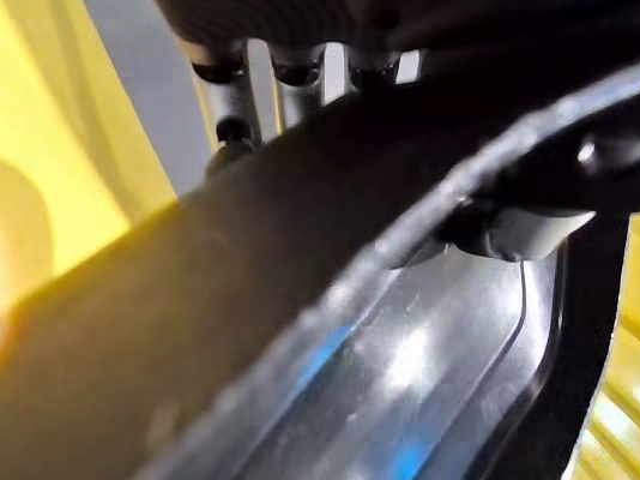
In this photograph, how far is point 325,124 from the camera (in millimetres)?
71

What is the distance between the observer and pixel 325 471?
13.6 centimetres

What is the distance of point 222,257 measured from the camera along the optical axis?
0.062 meters

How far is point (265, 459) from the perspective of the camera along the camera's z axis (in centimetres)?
12.2

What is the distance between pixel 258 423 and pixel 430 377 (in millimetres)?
92

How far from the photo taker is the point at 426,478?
0.143 m

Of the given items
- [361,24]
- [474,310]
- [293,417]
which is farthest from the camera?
[474,310]

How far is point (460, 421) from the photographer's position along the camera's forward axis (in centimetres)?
12.8

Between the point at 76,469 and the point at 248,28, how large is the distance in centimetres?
6.5

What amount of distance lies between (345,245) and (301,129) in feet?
0.096

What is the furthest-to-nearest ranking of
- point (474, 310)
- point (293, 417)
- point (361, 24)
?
1. point (474, 310)
2. point (293, 417)
3. point (361, 24)

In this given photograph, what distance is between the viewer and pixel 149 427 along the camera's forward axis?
37mm

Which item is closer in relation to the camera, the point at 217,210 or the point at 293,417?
the point at 217,210

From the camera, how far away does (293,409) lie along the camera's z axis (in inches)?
3.49

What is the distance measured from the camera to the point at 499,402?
0.147 metres

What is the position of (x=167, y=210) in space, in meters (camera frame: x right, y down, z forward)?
(-0.027, -0.005, 0.067)

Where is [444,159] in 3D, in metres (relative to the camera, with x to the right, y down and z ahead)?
(0.018, -0.011, 0.053)

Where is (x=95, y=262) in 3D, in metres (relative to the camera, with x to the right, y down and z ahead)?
(-0.036, 0.004, 0.062)

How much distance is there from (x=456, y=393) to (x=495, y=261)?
0.049 m

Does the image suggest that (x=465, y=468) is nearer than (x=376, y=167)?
No

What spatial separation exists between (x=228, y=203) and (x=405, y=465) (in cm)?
11.6

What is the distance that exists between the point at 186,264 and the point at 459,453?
12.7 cm
